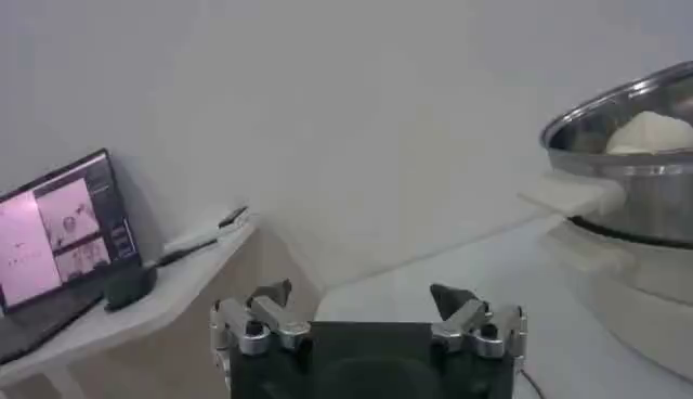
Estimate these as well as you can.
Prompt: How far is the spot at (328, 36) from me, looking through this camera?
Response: 0.63 meters

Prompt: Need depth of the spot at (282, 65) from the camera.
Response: 0.65 meters

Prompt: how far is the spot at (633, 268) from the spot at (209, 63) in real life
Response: 0.69 meters

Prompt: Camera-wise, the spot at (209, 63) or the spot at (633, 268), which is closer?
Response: The spot at (633, 268)

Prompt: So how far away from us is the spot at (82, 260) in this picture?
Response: 0.72 meters

